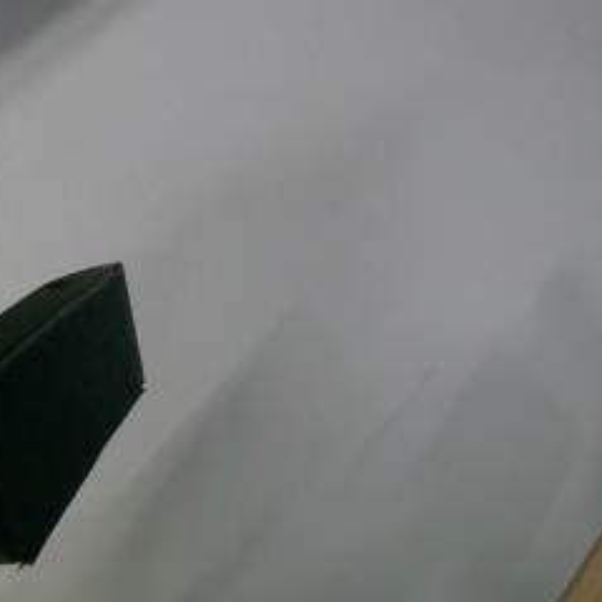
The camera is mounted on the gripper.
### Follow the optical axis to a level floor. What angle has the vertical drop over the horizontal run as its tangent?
64°

